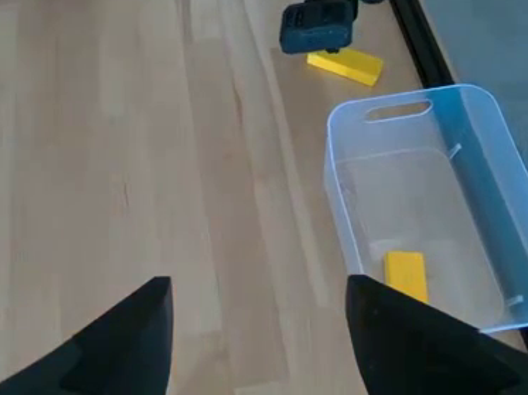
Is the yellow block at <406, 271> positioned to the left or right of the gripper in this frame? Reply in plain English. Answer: Easy: right.
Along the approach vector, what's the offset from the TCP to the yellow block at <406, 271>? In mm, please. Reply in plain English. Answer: 249 mm or so.
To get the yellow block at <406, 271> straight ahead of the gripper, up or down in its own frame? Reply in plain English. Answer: You'd move down.
